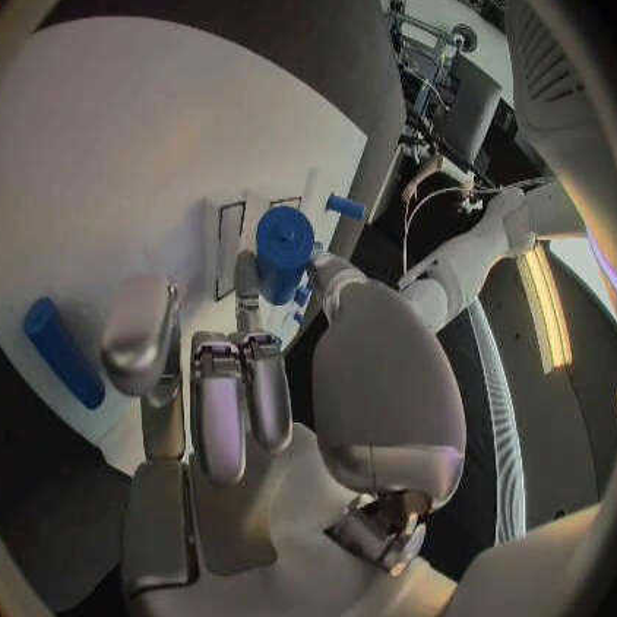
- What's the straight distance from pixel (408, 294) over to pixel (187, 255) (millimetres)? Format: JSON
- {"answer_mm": 335}
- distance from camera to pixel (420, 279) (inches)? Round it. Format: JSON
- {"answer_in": 13}
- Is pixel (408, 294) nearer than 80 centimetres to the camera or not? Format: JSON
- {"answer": true}
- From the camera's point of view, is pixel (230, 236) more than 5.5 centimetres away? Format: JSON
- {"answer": true}
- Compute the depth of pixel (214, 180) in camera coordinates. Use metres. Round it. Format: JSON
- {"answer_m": 0.09}
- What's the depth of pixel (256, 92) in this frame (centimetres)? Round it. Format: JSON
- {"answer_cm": 8}
